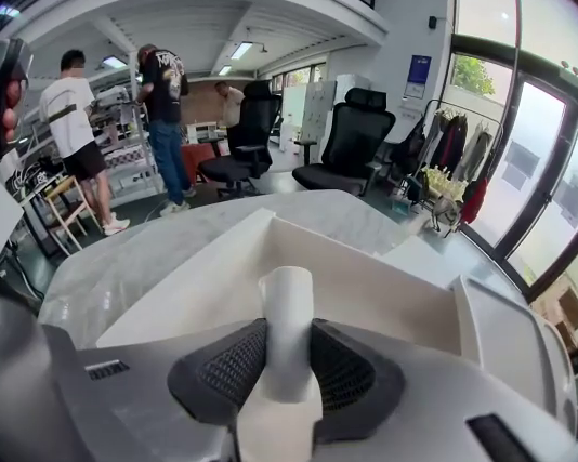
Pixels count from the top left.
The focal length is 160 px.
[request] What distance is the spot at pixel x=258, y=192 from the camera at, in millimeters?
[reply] 1614 millimeters
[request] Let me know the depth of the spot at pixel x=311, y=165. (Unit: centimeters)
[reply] 129 centimeters
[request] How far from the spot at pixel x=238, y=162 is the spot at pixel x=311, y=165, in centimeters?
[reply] 59 centimeters
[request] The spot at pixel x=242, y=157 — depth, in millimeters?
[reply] 1317 millimeters
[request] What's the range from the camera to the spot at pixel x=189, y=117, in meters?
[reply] 3.65 meters
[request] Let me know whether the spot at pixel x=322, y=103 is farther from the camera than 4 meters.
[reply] no
